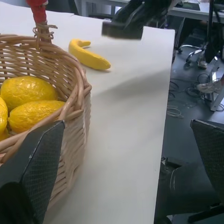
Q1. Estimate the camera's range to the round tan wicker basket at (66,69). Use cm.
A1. The depth is 22.0 centimetres.

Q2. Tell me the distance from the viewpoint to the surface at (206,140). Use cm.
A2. That's 8.8 centimetres.

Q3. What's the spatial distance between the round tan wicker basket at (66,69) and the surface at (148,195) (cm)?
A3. I get 17.5 centimetres.

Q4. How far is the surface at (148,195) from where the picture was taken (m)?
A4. 0.206 metres.

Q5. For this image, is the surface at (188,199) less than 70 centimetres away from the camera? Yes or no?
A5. yes

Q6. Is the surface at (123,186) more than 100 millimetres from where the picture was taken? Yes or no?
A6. yes

